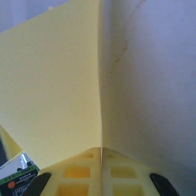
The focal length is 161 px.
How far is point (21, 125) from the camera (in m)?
0.123
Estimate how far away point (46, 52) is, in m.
0.104
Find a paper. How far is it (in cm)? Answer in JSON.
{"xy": [50, 82], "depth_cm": 11.0}
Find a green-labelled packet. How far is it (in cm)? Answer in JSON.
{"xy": [9, 183], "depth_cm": 32.1}
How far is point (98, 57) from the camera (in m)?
0.099
